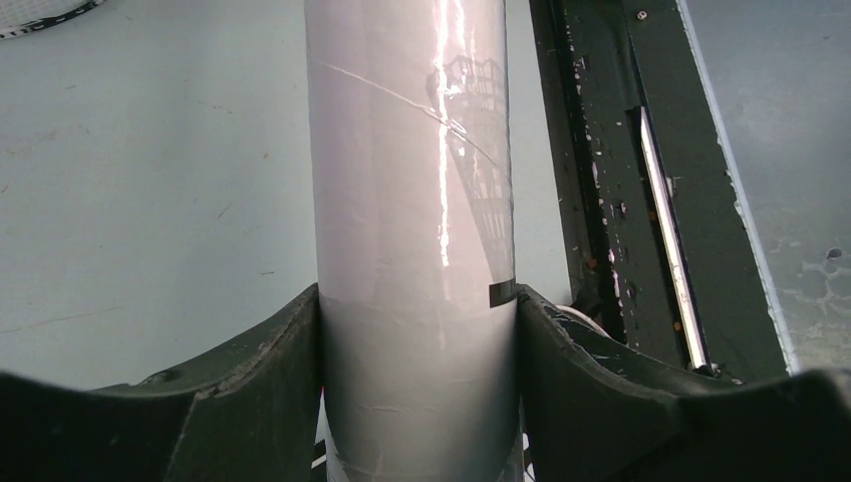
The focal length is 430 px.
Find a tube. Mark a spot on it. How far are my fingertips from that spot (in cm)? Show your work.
Where the fingertips would meet: at (423, 294), depth ≈ 14.9 cm
Tube: at (405, 57), depth ≈ 10.6 cm
Forward = object depth − fingertip depth = 10.6 − 14.9 = -4.3 cm
Right of the fingertips ≈ -0.4 cm
Down from the fingertips ≈ -6.3 cm
Straight-line distance = √(forward² + right² + down²) = √((-4.3)² + (-0.4)² + (-6.3)²) = 7.6 cm
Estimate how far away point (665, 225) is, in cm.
35.7
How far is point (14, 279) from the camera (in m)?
0.330
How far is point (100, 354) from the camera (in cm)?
31.3
